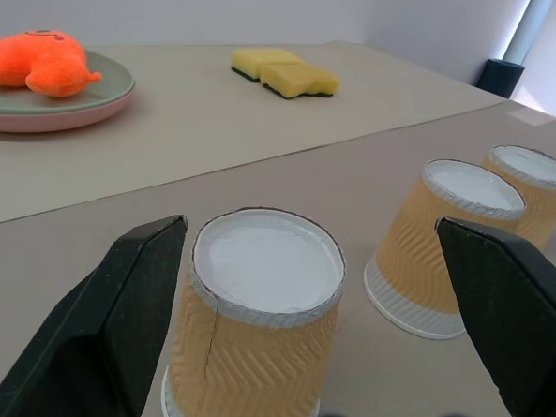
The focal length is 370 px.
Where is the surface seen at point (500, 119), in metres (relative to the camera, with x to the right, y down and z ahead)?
(0.381, -0.153, 0.625)

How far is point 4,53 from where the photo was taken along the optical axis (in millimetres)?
348

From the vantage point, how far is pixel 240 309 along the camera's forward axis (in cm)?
10.7

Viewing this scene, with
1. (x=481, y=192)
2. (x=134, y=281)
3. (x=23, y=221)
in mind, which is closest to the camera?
(x=134, y=281)

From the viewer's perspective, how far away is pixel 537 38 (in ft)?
4.507

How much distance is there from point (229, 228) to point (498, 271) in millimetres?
85

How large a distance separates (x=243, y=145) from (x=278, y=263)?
0.273m

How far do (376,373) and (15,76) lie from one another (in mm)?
403

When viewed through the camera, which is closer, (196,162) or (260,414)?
(260,414)

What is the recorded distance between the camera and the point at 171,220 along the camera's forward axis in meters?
0.096

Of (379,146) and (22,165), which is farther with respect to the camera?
(379,146)

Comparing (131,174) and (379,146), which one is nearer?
(131,174)

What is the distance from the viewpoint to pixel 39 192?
0.265 m

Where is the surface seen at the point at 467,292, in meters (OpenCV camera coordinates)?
(0.044, 0.020, 0.085)

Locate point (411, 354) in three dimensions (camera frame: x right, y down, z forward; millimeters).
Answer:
(73, 81, 203)

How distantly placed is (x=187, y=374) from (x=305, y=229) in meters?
0.067

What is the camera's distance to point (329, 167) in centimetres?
37.1

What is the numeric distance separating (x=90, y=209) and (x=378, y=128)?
362 millimetres

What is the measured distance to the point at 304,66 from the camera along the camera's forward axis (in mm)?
577

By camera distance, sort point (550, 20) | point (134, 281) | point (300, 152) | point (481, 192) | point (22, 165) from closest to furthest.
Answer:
point (134, 281), point (481, 192), point (22, 165), point (300, 152), point (550, 20)

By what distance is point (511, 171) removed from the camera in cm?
22.5

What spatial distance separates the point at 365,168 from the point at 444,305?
0.205 m

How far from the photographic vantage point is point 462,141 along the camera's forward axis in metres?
0.498
